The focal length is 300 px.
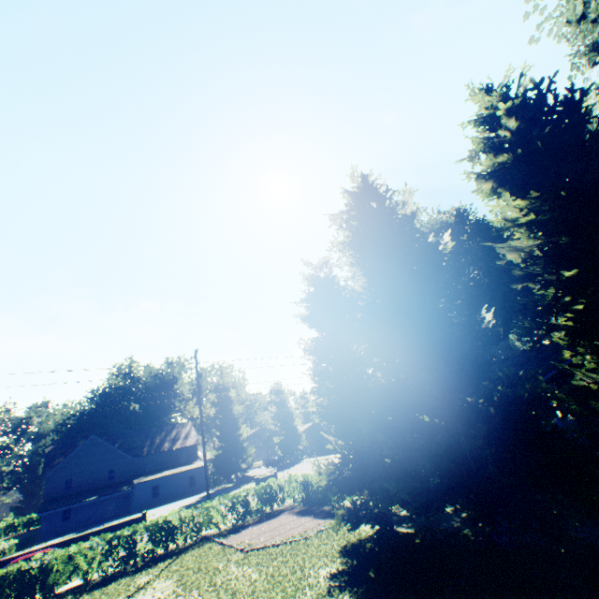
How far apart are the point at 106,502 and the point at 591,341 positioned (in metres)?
56.6

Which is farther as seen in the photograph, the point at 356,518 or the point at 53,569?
the point at 53,569

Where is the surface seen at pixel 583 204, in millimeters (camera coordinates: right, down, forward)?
(6028, -2016, 6355)

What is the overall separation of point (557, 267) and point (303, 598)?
36.4 feet

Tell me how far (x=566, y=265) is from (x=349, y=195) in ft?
28.6

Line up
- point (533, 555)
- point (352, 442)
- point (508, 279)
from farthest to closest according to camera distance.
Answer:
point (508, 279)
point (352, 442)
point (533, 555)

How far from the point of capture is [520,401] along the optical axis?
8.02 meters

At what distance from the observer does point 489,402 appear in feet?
32.2

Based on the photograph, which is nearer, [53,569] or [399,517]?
[399,517]

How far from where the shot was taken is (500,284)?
1150 inches

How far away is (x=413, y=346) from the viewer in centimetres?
1006

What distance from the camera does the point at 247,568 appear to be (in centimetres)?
1152

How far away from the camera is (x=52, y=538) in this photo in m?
34.2

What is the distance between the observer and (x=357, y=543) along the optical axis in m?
11.1

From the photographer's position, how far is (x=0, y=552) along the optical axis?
23.8 meters

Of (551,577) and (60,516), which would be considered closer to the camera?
(551,577)

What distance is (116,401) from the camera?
61.4m

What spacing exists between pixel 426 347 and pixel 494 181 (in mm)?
5559

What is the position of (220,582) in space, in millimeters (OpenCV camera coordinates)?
(-2882, 10317, 10914)

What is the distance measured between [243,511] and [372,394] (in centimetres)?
1325

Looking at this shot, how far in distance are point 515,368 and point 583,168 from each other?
1666cm

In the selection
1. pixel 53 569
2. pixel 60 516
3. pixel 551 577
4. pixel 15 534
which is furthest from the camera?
pixel 15 534

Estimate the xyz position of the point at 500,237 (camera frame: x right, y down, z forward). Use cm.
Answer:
(1820, -564, 2716)
